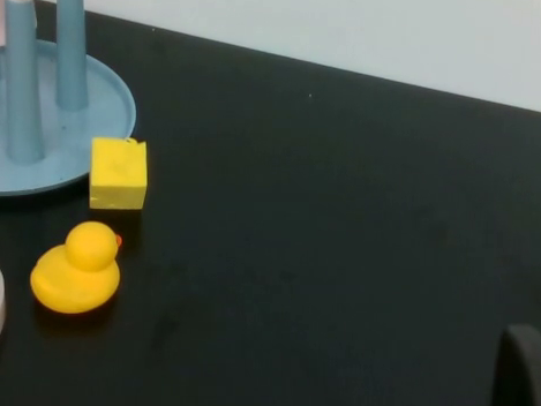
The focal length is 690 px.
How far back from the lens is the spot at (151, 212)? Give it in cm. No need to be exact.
The depth is 38 cm.
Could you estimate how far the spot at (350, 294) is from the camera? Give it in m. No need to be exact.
Somewhere near 0.37 m.
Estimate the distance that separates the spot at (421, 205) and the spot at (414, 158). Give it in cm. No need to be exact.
It comes to 5 cm.
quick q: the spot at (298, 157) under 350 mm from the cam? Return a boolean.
false
